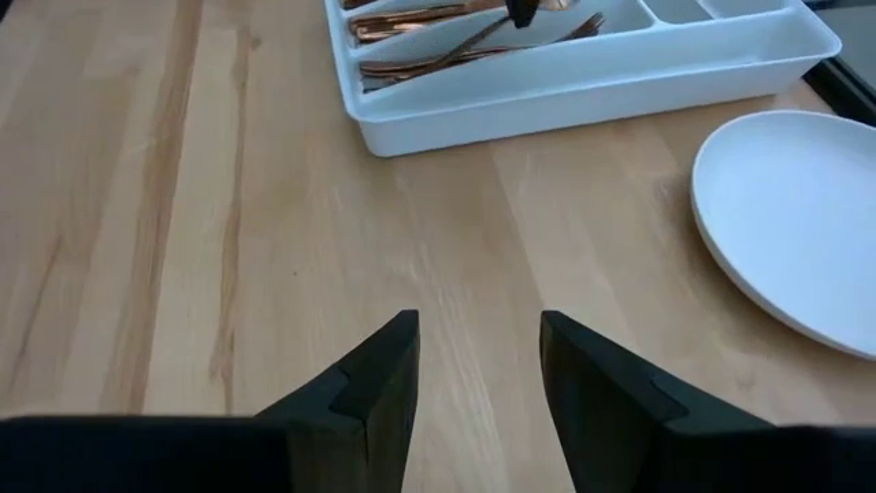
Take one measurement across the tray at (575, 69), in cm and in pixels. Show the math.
Actual size: about 36.7 cm
Edges: (338, 78), (800, 78)
Apparent size = 800 - 338 = 462 px
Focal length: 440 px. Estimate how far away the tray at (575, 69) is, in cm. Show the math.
Distance from the camera = focal length * actual size / apparent size = 440 * 36.7 / 462 = 35.0 cm
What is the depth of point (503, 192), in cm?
31.9
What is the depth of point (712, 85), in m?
0.344
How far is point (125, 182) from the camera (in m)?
0.319
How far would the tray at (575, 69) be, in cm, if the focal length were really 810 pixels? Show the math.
Distance from the camera = focal length * actual size / apparent size = 810 * 36.7 / 462 = 64.3 cm
